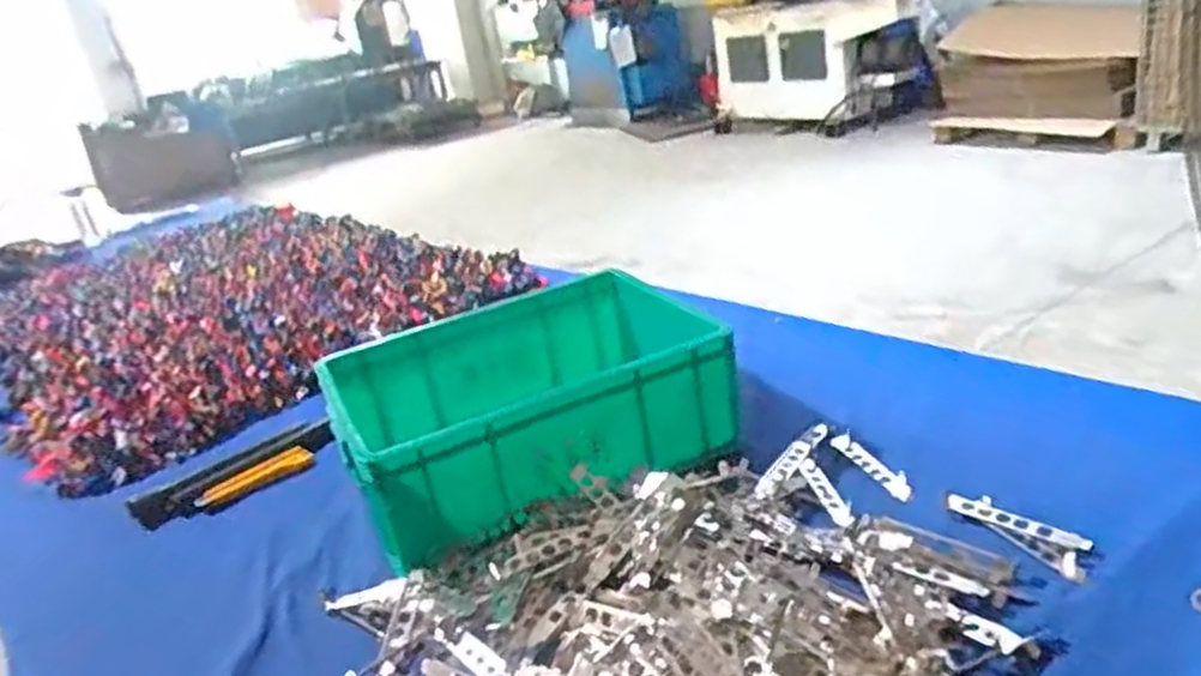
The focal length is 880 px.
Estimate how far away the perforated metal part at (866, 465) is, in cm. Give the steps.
Opposite edges: (835, 435), (911, 497)
Physical span ~ 10.2 cm
Apparent span = sqrt((911 - 835)**2 + (497 - 435)**2) = 98 px
Distance from the camera = focal length * physical span / apparent span = 880 * 10.2 / 98 = 91.6 cm
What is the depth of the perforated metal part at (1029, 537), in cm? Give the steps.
Opposite edges: (945, 500), (1079, 561)
Physical span ~ 12.9 cm
Apparent span = sqrt((1079 - 945)**2 + (561 - 500)**2) = 147 px
Distance from the camera = focal length * physical span / apparent span = 880 * 12.9 / 147 = 77.2 cm
